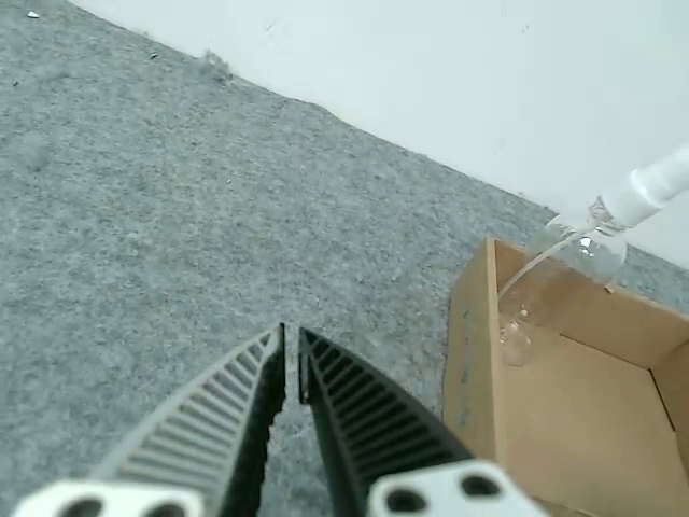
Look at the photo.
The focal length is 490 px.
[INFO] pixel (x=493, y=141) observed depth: 41.8 centimetres
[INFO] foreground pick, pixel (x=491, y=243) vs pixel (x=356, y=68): Pixel (x=491, y=243)
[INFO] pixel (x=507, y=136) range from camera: 41.2 centimetres
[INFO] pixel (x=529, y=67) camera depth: 37.1 centimetres
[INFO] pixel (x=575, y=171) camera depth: 41.2 centimetres
